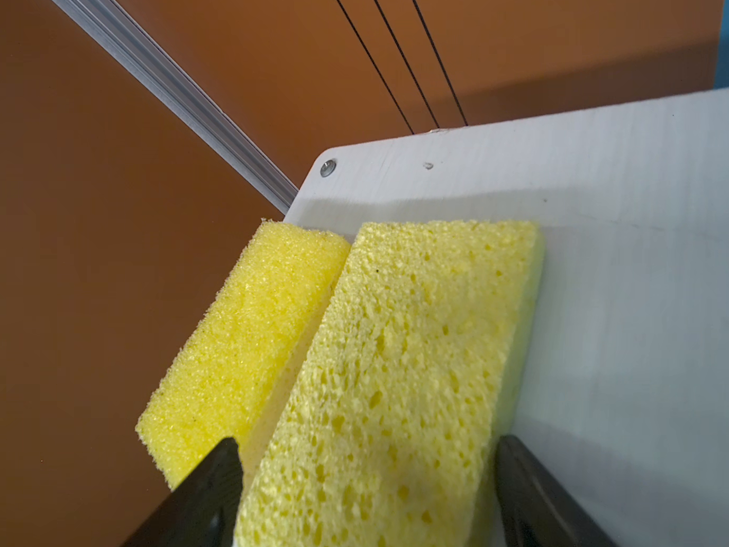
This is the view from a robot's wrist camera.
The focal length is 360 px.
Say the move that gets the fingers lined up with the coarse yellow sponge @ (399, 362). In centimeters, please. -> Aligning the claw with the coarse yellow sponge @ (399, 362) in the gripper frame takes 1.2 cm to the right and 0.4 cm up.
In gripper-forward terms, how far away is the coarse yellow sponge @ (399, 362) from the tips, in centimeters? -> For the fingertips to be even with the coarse yellow sponge @ (399, 362), the arm must advance 2.7 cm.
